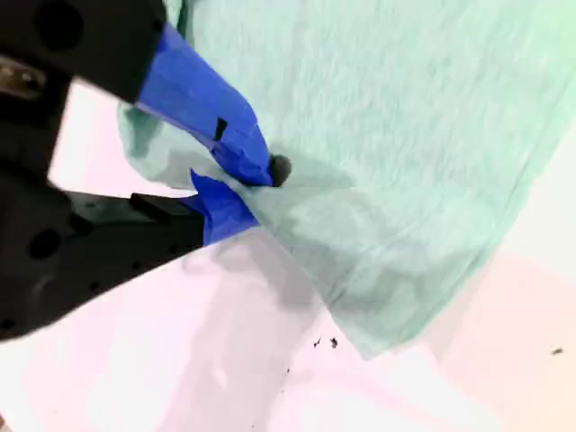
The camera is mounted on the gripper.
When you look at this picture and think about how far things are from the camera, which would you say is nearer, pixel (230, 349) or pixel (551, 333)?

Pixel (551, 333)

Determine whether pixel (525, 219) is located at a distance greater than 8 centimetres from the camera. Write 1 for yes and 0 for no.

1

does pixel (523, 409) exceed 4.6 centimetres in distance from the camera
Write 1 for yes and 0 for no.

1

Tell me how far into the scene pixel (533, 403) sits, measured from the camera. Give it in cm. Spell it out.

Eleven centimetres

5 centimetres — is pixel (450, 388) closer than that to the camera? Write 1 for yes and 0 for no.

0

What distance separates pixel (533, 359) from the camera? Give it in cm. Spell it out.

Eleven centimetres

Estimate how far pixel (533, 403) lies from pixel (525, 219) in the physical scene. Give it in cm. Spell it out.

Six centimetres

